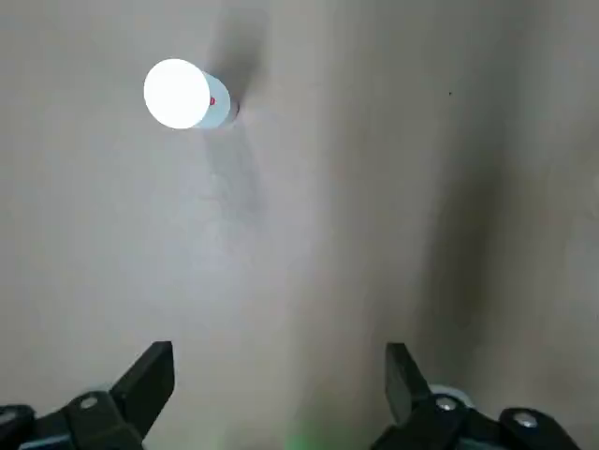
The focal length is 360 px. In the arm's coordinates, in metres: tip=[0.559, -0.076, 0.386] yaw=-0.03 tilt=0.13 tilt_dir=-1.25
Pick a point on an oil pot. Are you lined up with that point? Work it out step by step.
Oil pot: at (179, 95)
Where the gripper would land: (287, 199)
Gap right in the image ≈ -0.094 m
Gap up in the image ≈ 0.125 m
Image right, in the arm's axes = (cos(yaw), sin(yaw)) = (cos(-0.03), sin(-0.03)) = (1.000, -0.030)
Image up, in the arm's axes = (-sin(yaw), cos(yaw)) = (0.030, 1.000)
Move = gap right × image right + gap up × image up = -0.094 × (1.000, -0.030) + 0.125 × (0.030, 1.000) = (-0.090, 0.128) m
New position = tip + move = (0.559, -0.076) + (-0.090, 0.128) = (0.469, 0.052) m
Length of the move = √((-0.090)² + 0.128²) = 0.156 m
Lined up (within 0.02 m)? 0.156 ≥ 0.02, so no
